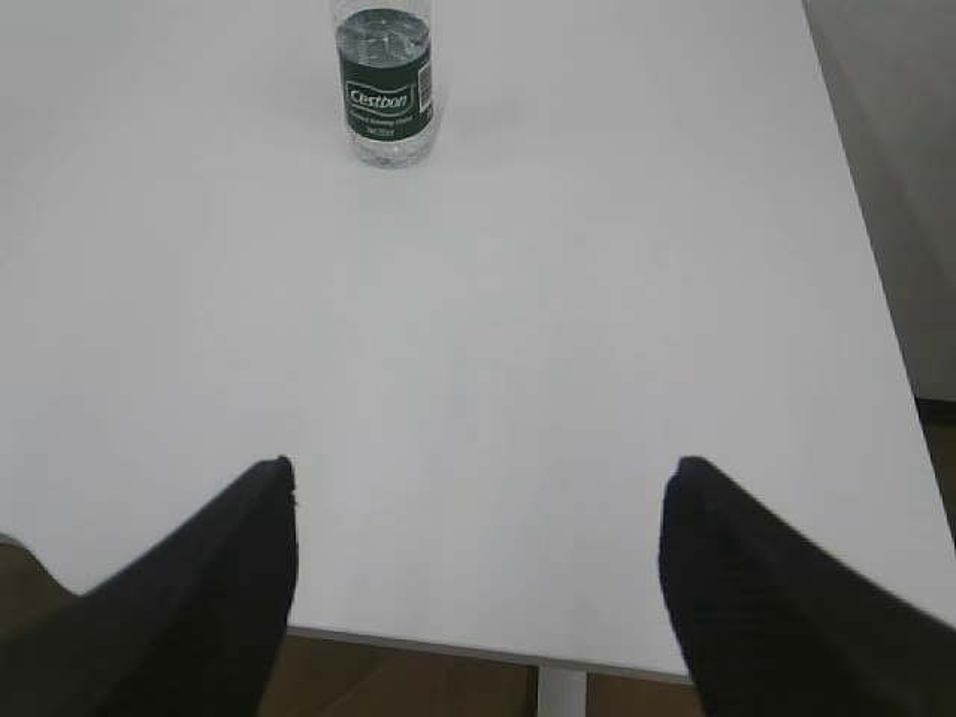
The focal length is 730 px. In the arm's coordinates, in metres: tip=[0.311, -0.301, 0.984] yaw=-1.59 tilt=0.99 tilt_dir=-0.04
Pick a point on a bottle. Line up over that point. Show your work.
Bottle: at (384, 82)
Going straight down, the gripper lands at: (451, 675)
Gap right in the picture ~ -0.042 m
Gap up in the picture ~ 0.316 m
Picture right, in the arm's axes = (cos(yaw), sin(yaw)) = (cos(-1.59), sin(-1.59)) = (-0.019, -1.000)
Picture up, in the arm's axes = (-sin(yaw), cos(yaw)) = (1.000, -0.019)
Move = gap right * picture right + gap up * picture up = -0.042 * (-0.019, -1.000) + 0.316 * (1.000, -0.019) = (0.317, 0.036) m
Target = tip + move = (0.311, -0.301) + (0.317, 0.036) = (0.628, -0.265) m
Distance to move = sqrt(0.317**2 + 0.036**2) = 0.319 m
Lined up before the move (within 0.02 m)? 0.319 >= 0.02, so no
